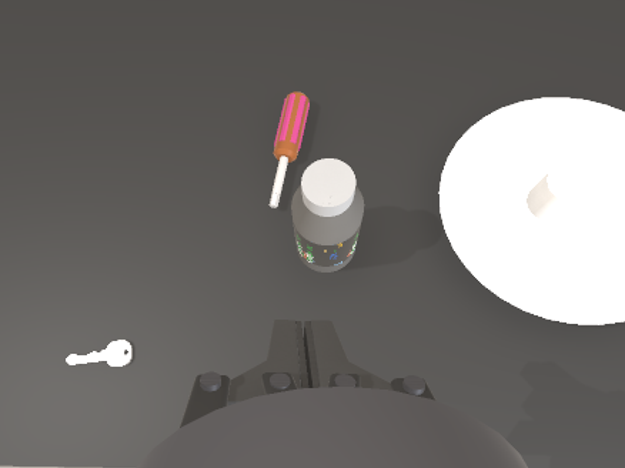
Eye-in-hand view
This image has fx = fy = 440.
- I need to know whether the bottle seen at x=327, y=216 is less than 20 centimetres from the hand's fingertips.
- yep
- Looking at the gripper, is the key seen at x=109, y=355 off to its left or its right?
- Compared with the jaws, the key seen at x=109, y=355 is off to the left.
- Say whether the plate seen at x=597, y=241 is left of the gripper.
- nope
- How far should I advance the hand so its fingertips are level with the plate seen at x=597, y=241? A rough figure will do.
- The approach-axis offset between the TCP and the plate seen at x=597, y=241 is 19 centimetres.
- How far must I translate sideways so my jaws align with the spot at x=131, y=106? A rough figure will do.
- Relative to the jaws, the side-to-side position of the spot at x=131, y=106 is 13 centimetres to the left.
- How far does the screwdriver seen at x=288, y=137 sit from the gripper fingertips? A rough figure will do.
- The screwdriver seen at x=288, y=137 sits 25 centimetres from the gripper's fingertips.
